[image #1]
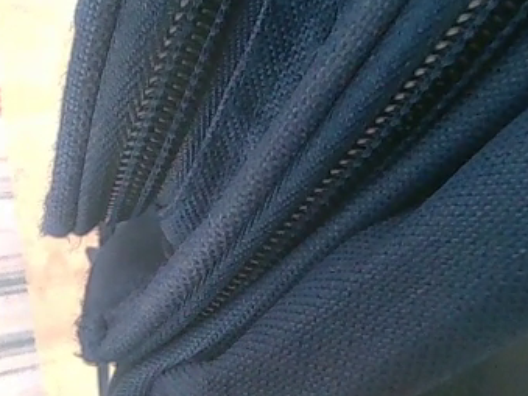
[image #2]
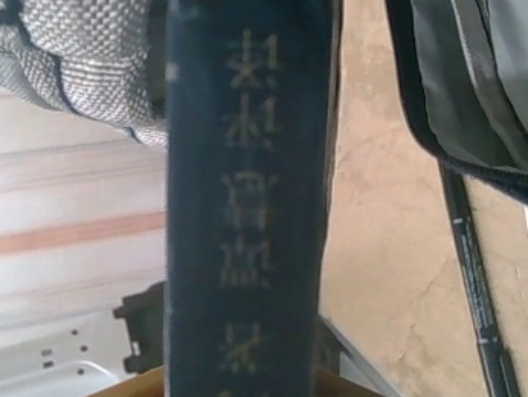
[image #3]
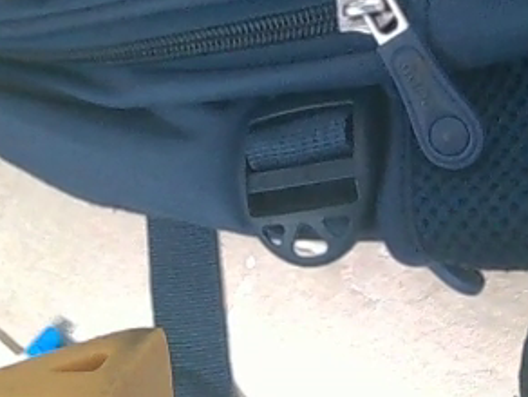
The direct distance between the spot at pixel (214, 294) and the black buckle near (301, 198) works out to 73 mm.
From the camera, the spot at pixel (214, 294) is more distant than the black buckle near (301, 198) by 64 mm.
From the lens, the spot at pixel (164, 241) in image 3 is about 229 mm away.
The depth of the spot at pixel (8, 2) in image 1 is 633 mm.
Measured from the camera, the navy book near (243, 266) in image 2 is 49 mm away.
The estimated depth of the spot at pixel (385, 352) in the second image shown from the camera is 405 mm.
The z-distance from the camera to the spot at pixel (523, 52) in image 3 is 137 mm.
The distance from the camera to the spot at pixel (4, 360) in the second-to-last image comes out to 478 mm.
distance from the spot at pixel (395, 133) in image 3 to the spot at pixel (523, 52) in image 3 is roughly 33 mm
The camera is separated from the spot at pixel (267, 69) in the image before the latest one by 46 mm.
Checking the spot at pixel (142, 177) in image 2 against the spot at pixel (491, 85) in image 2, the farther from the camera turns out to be the spot at pixel (142, 177) in image 2.
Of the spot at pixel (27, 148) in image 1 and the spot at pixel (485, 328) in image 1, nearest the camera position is the spot at pixel (485, 328) in image 1.
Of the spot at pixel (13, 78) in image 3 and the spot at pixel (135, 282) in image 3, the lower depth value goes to the spot at pixel (13, 78) in image 3.
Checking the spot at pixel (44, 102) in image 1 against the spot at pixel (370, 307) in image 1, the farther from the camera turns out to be the spot at pixel (44, 102) in image 1.
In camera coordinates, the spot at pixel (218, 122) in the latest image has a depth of 172 mm.
